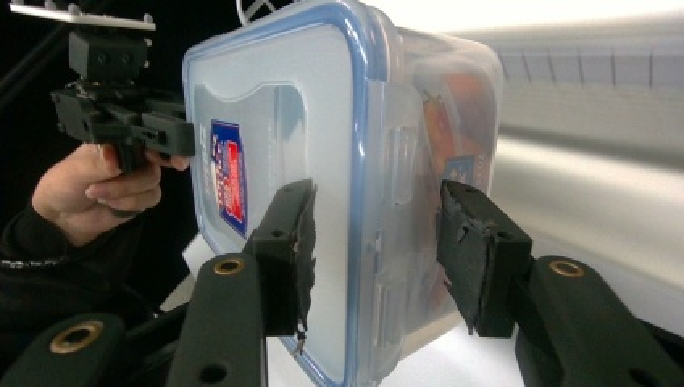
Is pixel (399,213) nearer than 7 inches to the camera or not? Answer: yes
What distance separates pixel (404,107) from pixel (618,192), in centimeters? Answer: 25 centimeters
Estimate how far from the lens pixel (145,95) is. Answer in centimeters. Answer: 29 centimeters
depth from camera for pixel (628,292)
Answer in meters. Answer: 0.23 meters
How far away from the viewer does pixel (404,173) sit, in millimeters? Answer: 91 millimeters
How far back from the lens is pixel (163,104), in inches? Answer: 11 inches
